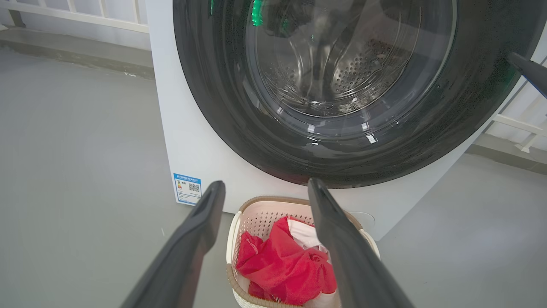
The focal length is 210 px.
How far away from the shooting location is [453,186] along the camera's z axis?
40.95 inches

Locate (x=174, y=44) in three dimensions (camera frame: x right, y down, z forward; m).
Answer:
(-0.151, -0.181, 0.310)

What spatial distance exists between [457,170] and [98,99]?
1.84 m

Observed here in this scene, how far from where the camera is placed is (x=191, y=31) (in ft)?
0.93

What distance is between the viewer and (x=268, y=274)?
0.40 m

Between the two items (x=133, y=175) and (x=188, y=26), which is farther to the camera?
(x=133, y=175)

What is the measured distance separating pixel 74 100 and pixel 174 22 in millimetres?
808

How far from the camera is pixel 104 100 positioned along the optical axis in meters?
0.81

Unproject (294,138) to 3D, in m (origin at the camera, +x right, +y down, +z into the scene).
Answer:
(0.042, -0.050, 0.423)

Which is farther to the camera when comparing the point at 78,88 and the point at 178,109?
the point at 78,88

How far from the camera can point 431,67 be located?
1.071 ft

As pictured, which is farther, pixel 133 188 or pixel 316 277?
pixel 133 188

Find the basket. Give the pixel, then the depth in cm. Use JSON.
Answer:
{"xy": [256, 201], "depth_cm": 48.0}

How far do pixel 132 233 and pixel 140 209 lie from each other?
0.07m

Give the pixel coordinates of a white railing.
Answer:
(85, 17)

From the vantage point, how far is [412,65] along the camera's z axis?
337mm

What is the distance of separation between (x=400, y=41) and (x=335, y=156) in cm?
22.1

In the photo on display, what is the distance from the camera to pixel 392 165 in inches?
15.99

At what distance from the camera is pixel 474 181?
1137mm
